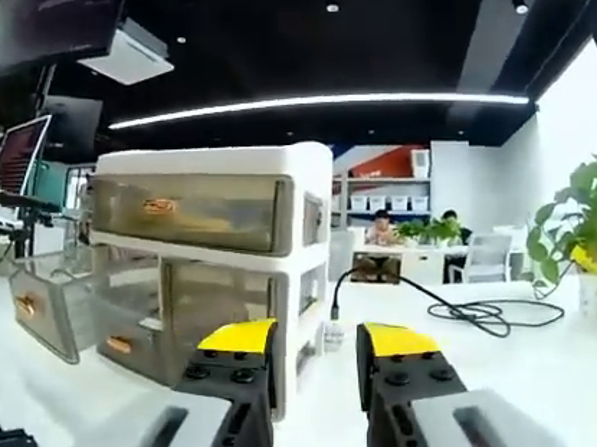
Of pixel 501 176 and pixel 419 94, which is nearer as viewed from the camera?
pixel 419 94

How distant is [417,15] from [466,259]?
91.45 inches

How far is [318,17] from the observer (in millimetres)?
2413

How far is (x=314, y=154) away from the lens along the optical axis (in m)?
0.260

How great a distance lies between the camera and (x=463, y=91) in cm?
328.1

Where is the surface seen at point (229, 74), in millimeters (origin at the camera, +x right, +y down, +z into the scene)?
(-922, -1926, 3546)

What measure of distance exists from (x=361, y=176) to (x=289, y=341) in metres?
5.223

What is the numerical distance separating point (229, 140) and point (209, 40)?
271.8 cm

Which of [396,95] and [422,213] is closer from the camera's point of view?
[396,95]

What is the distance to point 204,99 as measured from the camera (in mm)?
4172

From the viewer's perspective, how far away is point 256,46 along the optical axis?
2960 millimetres

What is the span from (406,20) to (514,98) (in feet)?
5.970

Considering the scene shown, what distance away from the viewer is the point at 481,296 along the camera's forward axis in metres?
0.653

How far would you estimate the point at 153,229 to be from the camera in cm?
24.2

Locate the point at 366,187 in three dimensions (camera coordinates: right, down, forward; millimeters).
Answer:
(1177, -623, 5183)

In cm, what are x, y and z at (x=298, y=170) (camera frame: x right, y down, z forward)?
(0.0, -3.8, 21.7)

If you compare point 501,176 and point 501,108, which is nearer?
point 501,108

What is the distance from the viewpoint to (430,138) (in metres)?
4.951

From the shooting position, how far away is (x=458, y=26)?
215.4 centimetres

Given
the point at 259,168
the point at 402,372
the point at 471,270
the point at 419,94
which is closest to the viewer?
the point at 402,372

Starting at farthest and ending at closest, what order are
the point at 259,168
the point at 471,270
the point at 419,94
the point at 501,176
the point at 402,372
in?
the point at 501,176 > the point at 419,94 > the point at 471,270 > the point at 259,168 > the point at 402,372

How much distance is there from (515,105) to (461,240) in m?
2.230

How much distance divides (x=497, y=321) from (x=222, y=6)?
10.076ft
